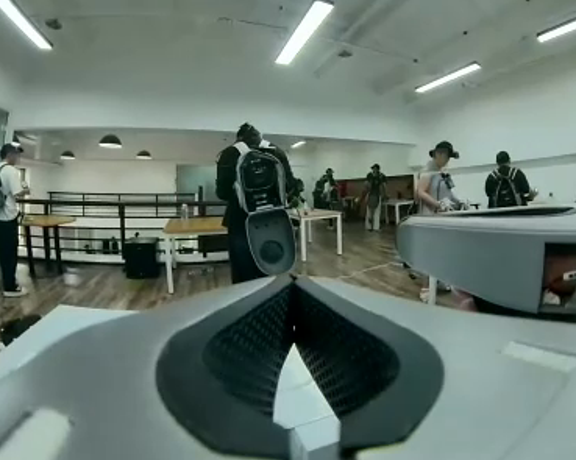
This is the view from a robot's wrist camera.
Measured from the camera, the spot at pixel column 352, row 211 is 591 centimeters away.
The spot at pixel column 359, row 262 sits 359 centimeters from the camera.
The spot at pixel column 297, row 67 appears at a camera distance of 362 centimeters.
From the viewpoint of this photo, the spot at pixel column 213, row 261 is 379 centimeters away.
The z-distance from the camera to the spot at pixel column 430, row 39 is 243 centimeters.
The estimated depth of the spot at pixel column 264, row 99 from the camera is 351 centimeters.
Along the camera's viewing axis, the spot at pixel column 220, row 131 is 340 centimeters out.
